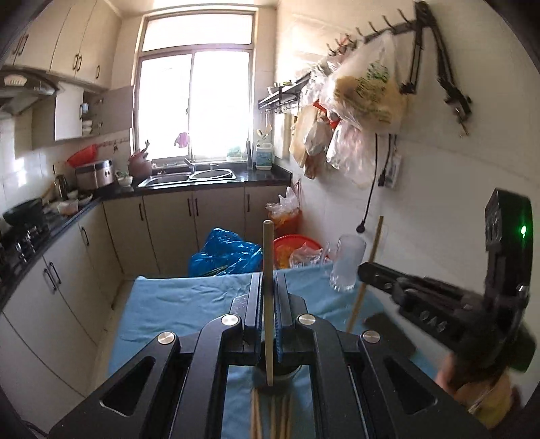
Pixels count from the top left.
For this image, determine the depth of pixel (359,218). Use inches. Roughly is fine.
Its depth is about 31 in.
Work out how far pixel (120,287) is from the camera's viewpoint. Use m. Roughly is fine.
It's 1.36 m away.
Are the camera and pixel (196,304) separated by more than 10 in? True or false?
True
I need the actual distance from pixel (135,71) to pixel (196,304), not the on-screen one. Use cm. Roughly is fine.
Estimated: 214 cm.
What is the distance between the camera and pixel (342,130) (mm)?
635 mm or so.
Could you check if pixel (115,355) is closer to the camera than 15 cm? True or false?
False
